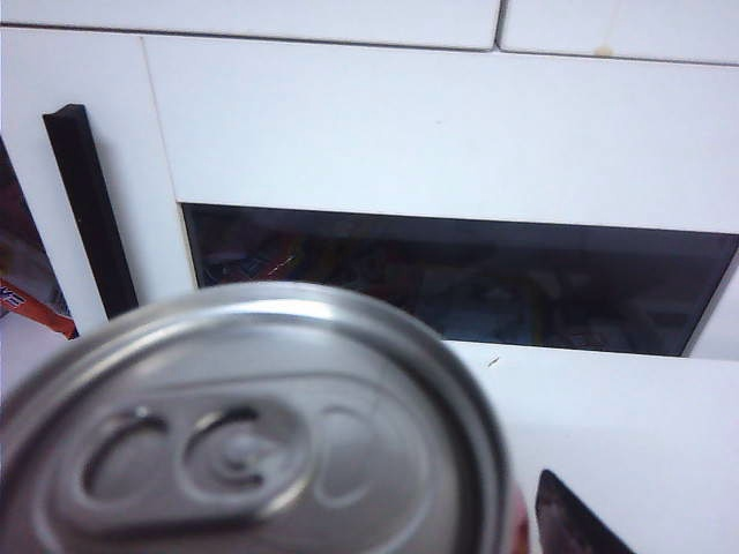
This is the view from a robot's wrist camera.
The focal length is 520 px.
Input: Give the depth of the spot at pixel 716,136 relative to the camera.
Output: Approximately 20.0cm
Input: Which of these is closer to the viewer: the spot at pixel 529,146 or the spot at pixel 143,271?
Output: The spot at pixel 529,146
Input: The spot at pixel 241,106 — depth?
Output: Approximately 20.2cm
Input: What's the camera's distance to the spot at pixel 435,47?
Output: Approximately 18.8cm
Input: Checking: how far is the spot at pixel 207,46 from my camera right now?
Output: Approximately 18.9cm
